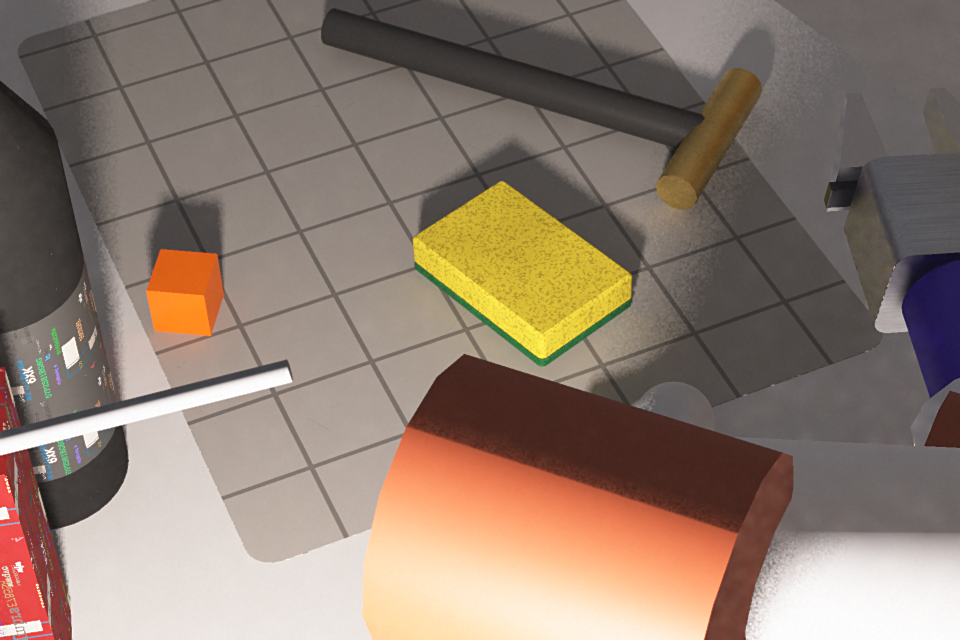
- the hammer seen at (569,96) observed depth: 139 cm
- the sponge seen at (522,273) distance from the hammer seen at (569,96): 16 cm
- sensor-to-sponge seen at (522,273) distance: 128 cm
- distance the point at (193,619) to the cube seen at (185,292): 21 cm
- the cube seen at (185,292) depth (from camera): 126 cm
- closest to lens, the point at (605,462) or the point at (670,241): the point at (605,462)
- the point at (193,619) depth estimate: 115 cm
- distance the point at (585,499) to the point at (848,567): 13 cm
